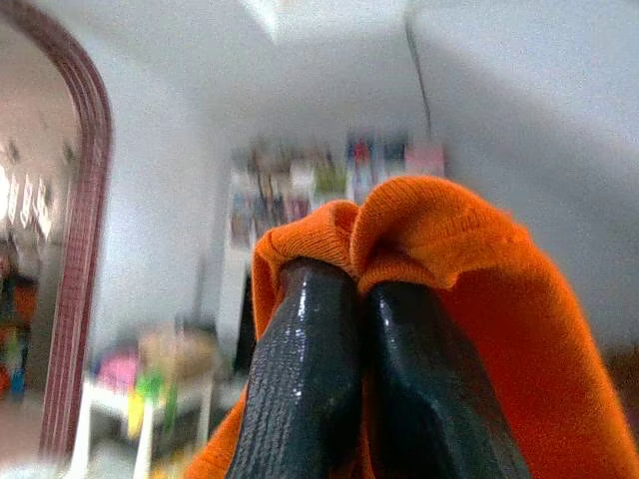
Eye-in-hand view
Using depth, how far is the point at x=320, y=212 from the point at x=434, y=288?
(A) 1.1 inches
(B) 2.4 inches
(A) 1.1 inches
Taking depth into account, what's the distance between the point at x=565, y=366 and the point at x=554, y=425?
0.5 inches
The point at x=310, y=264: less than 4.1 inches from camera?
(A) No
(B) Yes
(B) Yes
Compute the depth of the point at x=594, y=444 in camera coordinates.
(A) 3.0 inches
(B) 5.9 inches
(A) 3.0 inches
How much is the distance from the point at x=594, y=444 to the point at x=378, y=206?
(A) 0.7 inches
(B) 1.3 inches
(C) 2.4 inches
(C) 2.4 inches
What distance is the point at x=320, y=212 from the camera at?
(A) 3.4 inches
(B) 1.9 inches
(A) 3.4 inches
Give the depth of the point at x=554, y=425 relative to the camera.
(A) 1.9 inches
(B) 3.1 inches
(B) 3.1 inches
